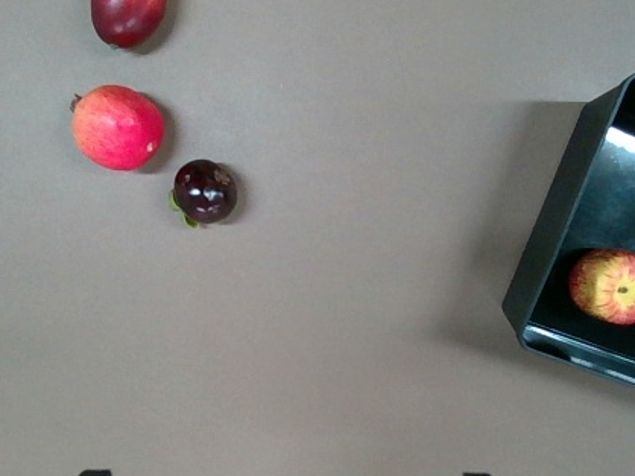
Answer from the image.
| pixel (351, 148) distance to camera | 59 centimetres |
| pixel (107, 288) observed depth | 62 centimetres |
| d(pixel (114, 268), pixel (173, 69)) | 21 centimetres |
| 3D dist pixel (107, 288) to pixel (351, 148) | 29 centimetres |
